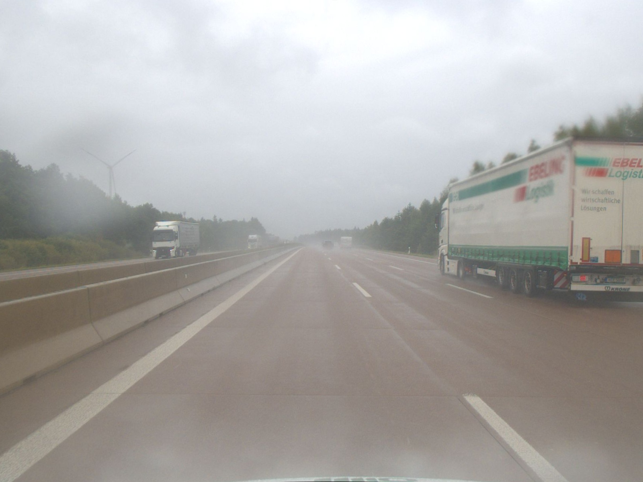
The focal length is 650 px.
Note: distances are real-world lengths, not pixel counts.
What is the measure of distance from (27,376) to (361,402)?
3.52m

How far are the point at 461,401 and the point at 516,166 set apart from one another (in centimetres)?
1502

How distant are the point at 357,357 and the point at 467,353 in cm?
154

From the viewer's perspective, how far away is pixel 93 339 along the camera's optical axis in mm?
8816

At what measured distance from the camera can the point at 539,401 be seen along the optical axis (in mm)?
6431

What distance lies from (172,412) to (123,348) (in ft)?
11.3

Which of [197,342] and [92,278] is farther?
[92,278]

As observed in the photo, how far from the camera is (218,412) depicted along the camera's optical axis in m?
5.85

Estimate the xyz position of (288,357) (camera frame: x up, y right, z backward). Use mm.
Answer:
(-1482, -434, -8682)

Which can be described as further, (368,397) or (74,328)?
(74,328)

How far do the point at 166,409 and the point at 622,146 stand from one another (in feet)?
34.4

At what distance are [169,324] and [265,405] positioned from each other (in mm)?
6185

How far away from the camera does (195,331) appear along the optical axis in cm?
1099

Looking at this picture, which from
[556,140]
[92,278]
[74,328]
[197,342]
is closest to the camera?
[74,328]

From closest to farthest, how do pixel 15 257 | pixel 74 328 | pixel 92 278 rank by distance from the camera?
pixel 74 328 → pixel 92 278 → pixel 15 257

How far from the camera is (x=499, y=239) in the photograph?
69.8ft

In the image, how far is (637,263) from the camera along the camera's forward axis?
48.0 feet

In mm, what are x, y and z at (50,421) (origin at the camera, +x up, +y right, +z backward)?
(-1439, -2274, -5485)

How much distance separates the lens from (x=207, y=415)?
18.9 feet

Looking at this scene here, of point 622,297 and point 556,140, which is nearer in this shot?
point 622,297

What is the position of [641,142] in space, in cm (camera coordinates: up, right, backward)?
(183, 624, -1256)

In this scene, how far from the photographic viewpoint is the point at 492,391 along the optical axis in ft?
21.8

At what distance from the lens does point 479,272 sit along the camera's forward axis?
82.6 feet
